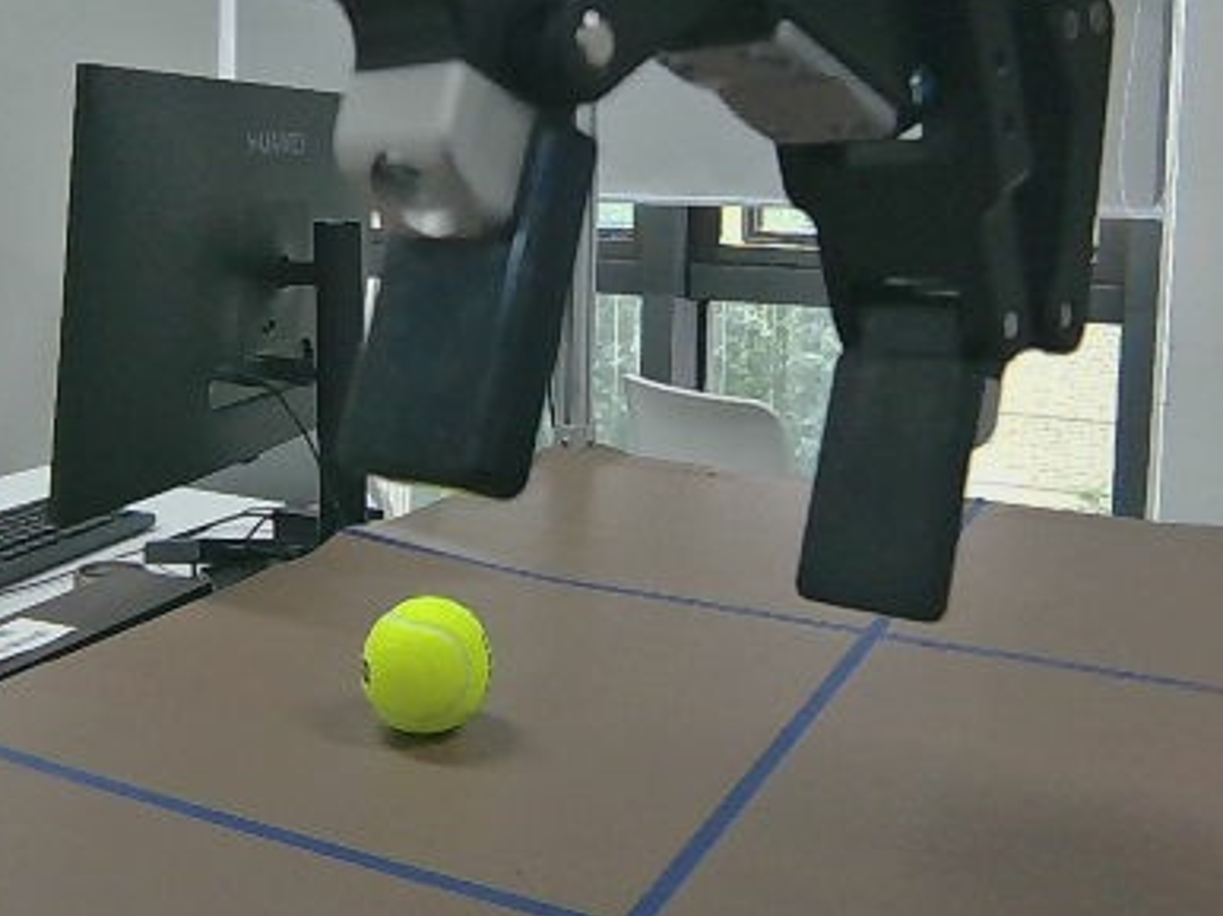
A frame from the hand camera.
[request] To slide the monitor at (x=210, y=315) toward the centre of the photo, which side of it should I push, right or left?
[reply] left
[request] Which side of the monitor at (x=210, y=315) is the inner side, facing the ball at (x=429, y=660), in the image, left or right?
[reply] right
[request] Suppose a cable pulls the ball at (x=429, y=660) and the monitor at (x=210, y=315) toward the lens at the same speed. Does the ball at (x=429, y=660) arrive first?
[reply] yes
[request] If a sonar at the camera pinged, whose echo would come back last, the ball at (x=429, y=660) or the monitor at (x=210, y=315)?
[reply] the monitor
